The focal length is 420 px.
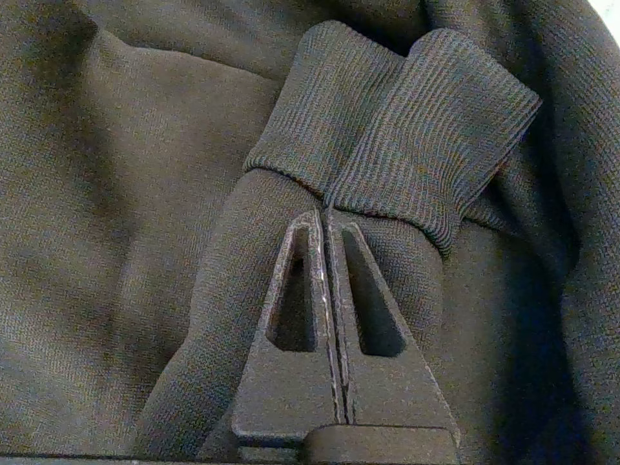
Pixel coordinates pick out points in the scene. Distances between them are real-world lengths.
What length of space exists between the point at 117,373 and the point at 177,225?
0.178ft

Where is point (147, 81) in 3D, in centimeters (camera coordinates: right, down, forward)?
(-6.2, -5.7, 15.6)

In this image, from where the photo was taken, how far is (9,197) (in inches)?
5.22

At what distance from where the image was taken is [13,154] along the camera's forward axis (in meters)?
0.131

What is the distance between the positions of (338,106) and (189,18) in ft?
0.251

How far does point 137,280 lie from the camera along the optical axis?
0.144 metres

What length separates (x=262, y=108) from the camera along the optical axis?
16.5 cm

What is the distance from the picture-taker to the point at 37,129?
13.5 cm

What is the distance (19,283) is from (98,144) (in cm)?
5.5

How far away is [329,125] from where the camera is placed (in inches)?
5.65

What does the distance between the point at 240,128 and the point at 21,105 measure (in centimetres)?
7.4

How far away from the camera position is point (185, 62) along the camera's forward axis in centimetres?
16.2

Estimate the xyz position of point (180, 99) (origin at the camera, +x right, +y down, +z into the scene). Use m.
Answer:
(-0.050, -0.051, 0.159)

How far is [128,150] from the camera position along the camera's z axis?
15.1cm

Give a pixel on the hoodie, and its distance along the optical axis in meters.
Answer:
(64, 194), 0.142 meters
